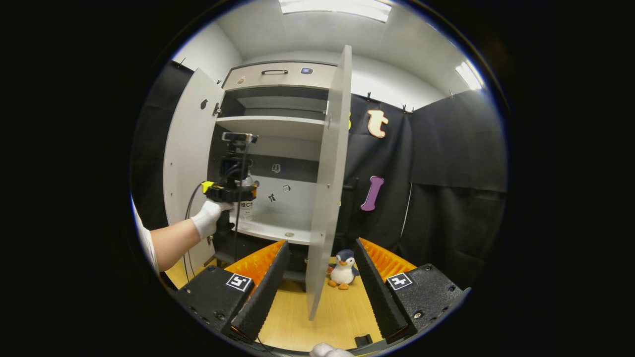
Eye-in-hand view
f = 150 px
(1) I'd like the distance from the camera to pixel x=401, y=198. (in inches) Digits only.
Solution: 42.1
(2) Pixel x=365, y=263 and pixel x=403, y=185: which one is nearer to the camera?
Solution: pixel x=365, y=263
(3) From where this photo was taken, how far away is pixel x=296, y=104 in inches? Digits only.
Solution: 24.0
